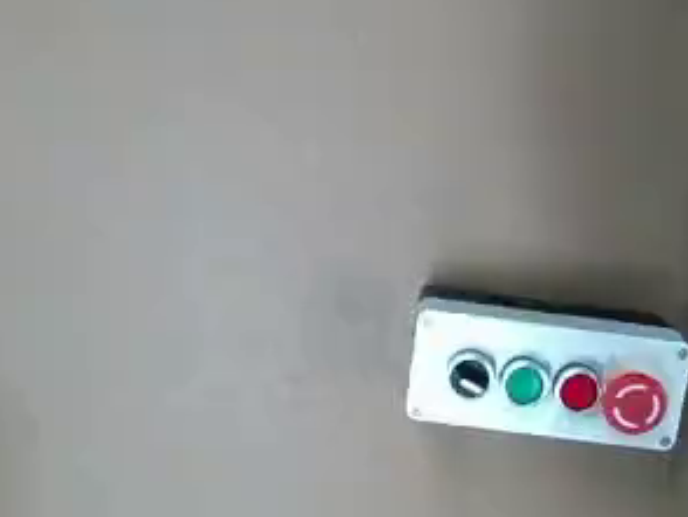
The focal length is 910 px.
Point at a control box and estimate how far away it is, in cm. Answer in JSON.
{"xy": [525, 368], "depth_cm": 55.0}
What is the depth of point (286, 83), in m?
0.587
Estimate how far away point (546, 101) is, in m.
0.591
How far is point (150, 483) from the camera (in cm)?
64.3
